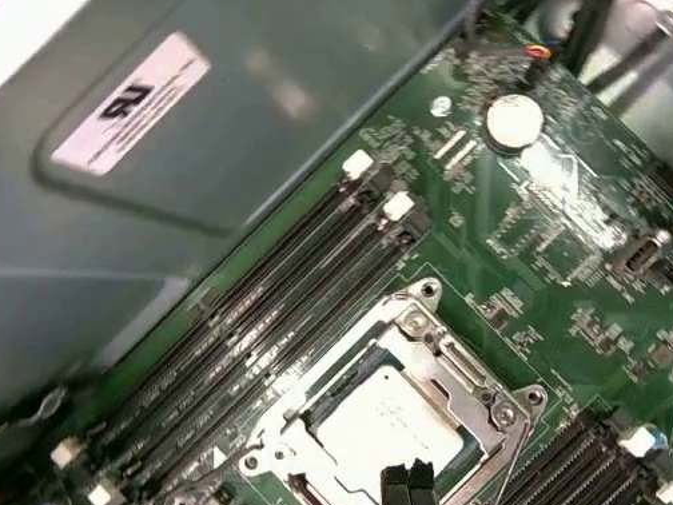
Q: What's the length of the vector from the cpu cover at pixel (456, 369) to the coin battery at pixel (514, 123)? Tell me briefly.
A: 0.092 m
Q: How far does the camera sit from the cpu cover at pixel (456, 369)? Tell me briefly.
A: That's 0.188 m.
Q: Can you tell me whether the coin battery at pixel (514, 123) or the point at (223, 20) is closer to the camera? Tell me briefly.
A: That's the point at (223, 20).
Q: More than 0.08 m between the camera and the point at (334, 106)?
A: yep
Q: Quick one: depth of the point at (517, 282)? Tell me briefly.
A: About 0.194 m.
